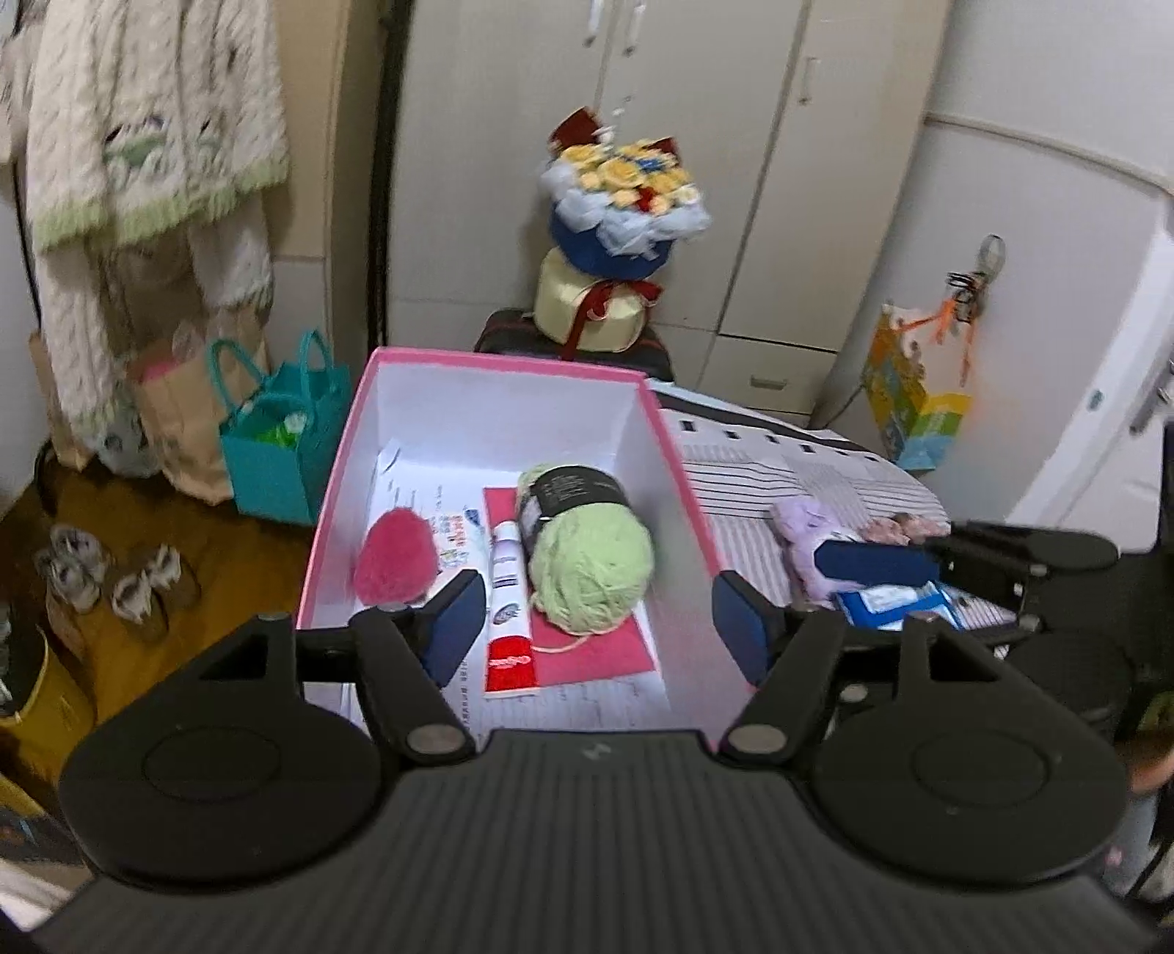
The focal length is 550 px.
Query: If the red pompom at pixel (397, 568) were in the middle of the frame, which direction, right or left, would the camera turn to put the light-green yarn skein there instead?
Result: Right.
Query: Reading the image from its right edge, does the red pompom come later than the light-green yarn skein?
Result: Yes.
